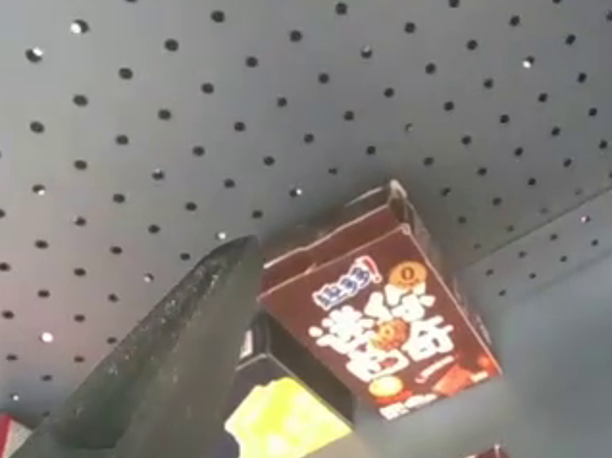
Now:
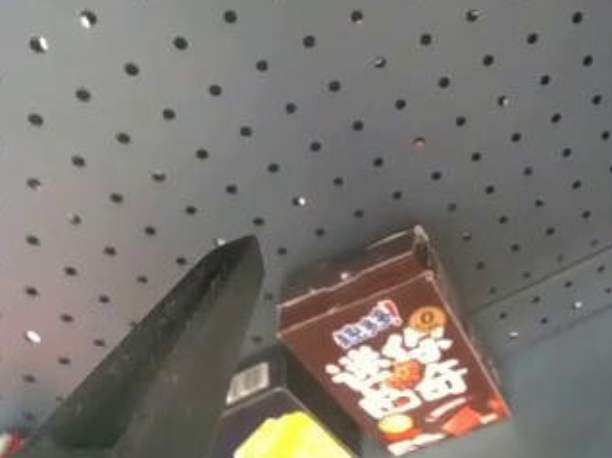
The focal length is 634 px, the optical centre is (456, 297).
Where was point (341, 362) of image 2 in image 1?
[324, 324]
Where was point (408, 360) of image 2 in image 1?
[392, 319]
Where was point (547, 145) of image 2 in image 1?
[522, 90]
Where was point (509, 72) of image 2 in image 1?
[476, 13]
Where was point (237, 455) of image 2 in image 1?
[228, 425]
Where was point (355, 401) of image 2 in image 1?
[341, 364]
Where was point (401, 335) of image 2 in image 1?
[382, 293]
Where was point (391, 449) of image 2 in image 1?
[383, 412]
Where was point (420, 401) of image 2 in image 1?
[408, 361]
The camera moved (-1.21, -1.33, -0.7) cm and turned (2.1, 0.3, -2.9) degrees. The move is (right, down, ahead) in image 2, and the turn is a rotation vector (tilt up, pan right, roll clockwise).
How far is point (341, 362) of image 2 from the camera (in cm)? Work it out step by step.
Match in image 1: (324, 324)
Lens distortion: small
Corrected for the turn = (324, 324) rotated by (-2.1, -0.3, 2.9) degrees = (318, 341)
Disparity in x = 318 - 341 = -23 px
Pixels from centre = 318 - 456 = -138 px
Depth = (focal length * move right - pixels from centre * move ahead) / disparity = (634 * (-1.21) - (-138) * (-0.7)) / (-23) = (-767.14 - 96.6) / (-23) = -863.74 / (-23) = 37.6 cm
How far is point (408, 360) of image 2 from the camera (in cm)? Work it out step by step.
Match in image 1: (392, 319)
Lens distortion: small
Corrected for the turn = (392, 319) rotated by (-2.1, -0.3, 2.9) degrees = (387, 339)
Disparity in x = 387 - 408 = -21 px
Pixels from centre = 387 - 456 = -69 px
Depth = (focal length * move right - pixels from centre * move ahead) / disparity = (634 * (-1.21) - (-69) * (-0.7)) / (-21) = (-767.14 - 48.3) / (-21) = -815.44 / (-21) = 38.8 cm
